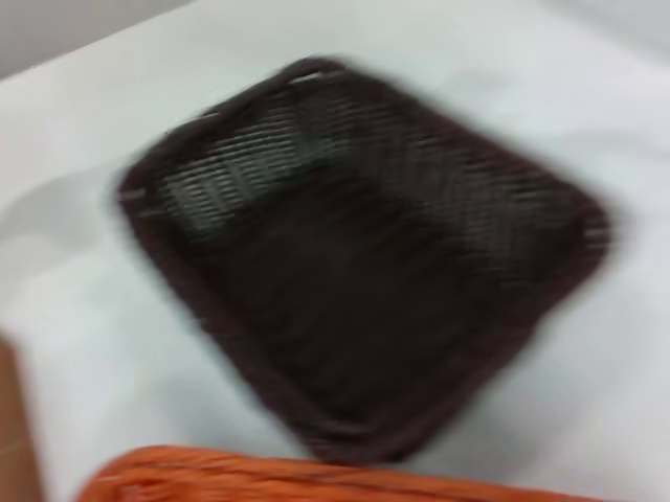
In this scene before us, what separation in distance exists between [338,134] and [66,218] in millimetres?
262

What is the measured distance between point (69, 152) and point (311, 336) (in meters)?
0.341

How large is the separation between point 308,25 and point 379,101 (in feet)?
0.856

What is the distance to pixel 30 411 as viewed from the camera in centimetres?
46.6

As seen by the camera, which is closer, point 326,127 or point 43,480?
point 43,480

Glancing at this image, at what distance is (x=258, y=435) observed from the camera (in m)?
0.438

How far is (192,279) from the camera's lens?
423mm

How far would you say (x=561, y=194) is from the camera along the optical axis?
43.4 centimetres

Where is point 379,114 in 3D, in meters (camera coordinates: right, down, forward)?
(0.031, -0.116, 0.532)

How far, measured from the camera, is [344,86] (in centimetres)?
54.2

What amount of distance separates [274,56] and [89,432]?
0.437 meters

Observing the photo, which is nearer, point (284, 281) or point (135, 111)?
point (284, 281)

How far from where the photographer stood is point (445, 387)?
35.2cm

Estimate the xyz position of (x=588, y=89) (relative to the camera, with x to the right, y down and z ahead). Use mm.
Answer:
(240, -159, 621)

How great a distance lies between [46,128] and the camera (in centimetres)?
67.3

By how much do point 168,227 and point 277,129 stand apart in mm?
130

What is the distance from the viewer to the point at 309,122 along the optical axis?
566 millimetres

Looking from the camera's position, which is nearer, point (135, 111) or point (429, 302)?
point (429, 302)

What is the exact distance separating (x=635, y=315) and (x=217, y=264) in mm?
332

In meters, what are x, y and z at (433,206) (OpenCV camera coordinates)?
(0.077, -0.039, 0.531)

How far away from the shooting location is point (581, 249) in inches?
16.10
